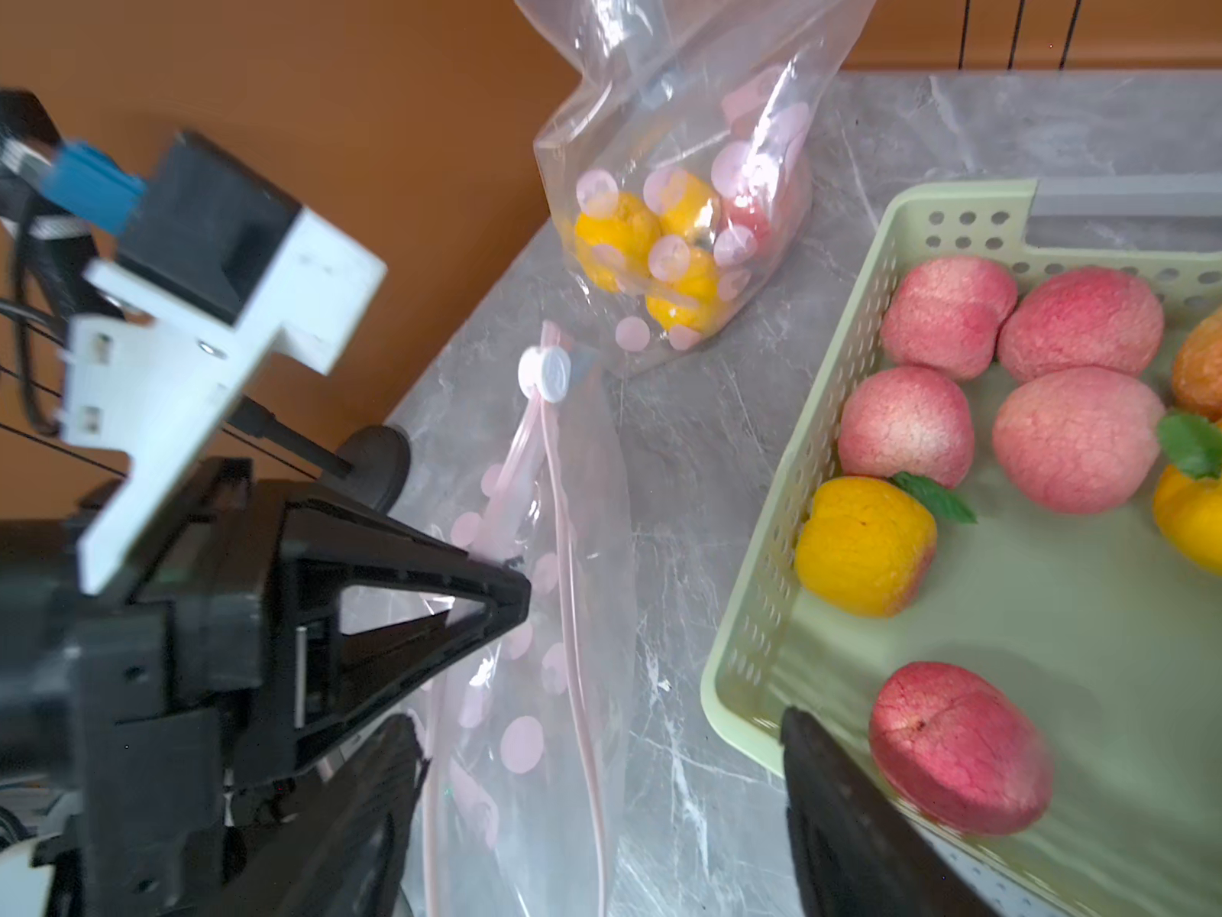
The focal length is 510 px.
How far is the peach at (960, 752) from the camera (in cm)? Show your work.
True size: about 5.4 cm
Opposite edges: (918, 809), (1004, 695)
Size in pixels = sqrt((1004 - 918)^2 + (809 - 695)^2) = 143 px
Depth = focal length * true size / size in pixels = 510 * 5.4 / 143 = 19.3 cm
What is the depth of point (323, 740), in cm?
14.3
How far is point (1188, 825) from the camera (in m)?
0.200
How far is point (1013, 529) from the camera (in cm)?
26.5
